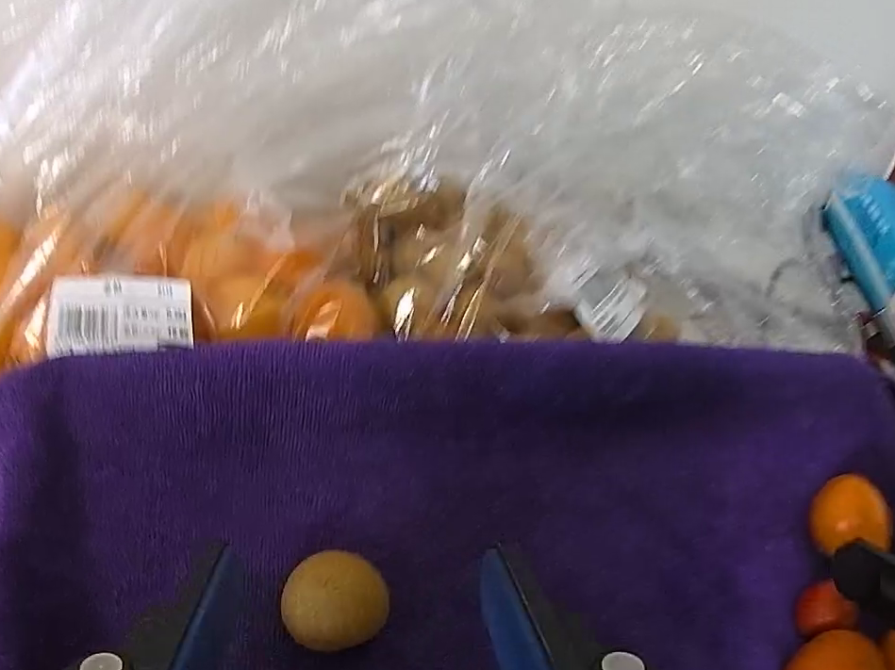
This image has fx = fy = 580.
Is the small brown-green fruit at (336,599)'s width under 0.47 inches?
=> nope
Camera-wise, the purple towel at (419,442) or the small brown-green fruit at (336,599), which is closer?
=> The small brown-green fruit sits closer.
